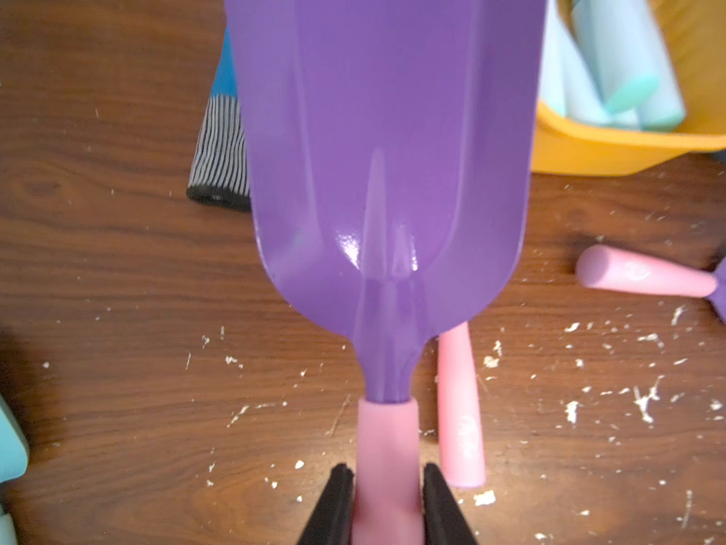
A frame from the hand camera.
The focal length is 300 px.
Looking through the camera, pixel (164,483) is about 188 millimetres away.
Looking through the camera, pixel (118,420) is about 191 millimetres away.
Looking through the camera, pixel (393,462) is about 80 millimetres away.
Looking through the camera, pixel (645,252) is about 220 millimetres away.
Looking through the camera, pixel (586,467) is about 201 millimetres away.
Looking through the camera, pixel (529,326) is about 209 millimetres away.
